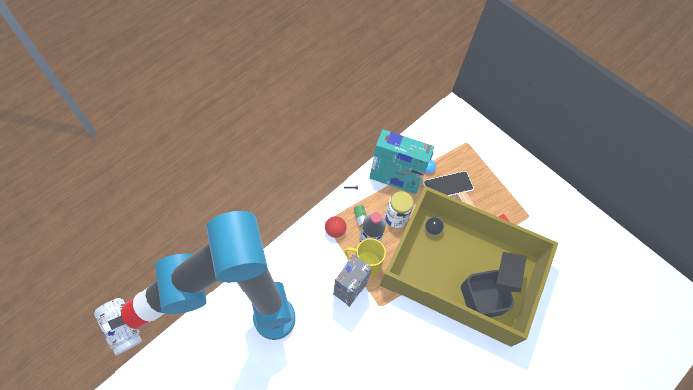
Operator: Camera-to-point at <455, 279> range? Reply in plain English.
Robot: Maybe 1.55 meters.
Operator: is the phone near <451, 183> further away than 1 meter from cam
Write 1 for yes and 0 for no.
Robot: 1
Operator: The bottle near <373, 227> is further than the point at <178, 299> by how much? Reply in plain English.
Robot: My estimate is 0.48 meters.
